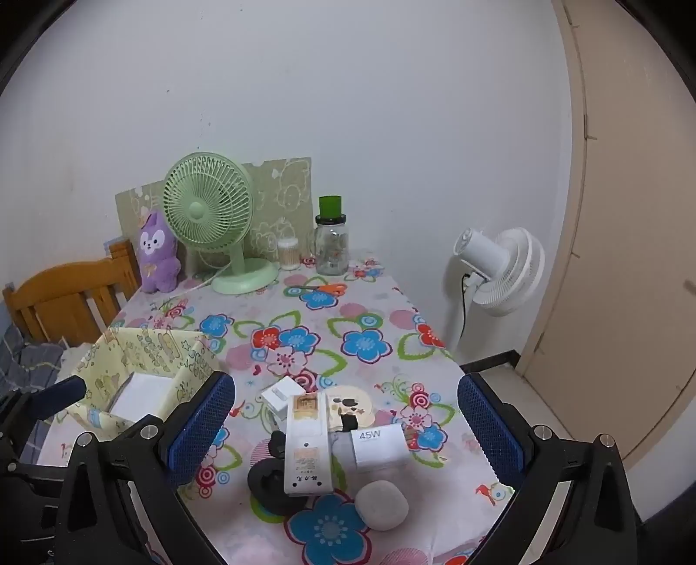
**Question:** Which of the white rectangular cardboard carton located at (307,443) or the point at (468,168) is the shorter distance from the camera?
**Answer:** The white rectangular cardboard carton located at (307,443).

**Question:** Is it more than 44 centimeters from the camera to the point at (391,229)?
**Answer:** Yes

